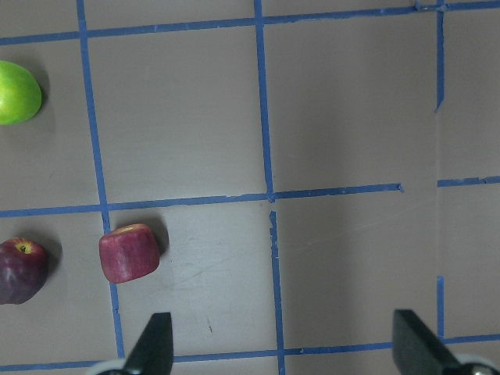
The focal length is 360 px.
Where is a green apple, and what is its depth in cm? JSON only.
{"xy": [19, 89], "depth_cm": 45.2}
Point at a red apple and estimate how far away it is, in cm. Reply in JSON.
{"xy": [129, 251], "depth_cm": 46.0}
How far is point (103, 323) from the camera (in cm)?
53.9
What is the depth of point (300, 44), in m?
0.489
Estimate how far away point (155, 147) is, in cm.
50.7
